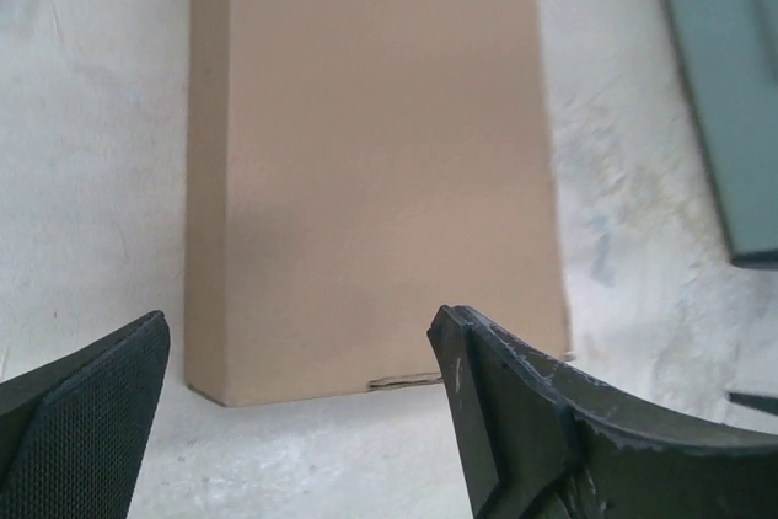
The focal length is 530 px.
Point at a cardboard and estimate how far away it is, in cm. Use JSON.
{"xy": [373, 193], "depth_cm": 23.1}
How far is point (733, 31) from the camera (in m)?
0.455
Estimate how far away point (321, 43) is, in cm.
22.8
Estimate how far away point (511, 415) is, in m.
0.104
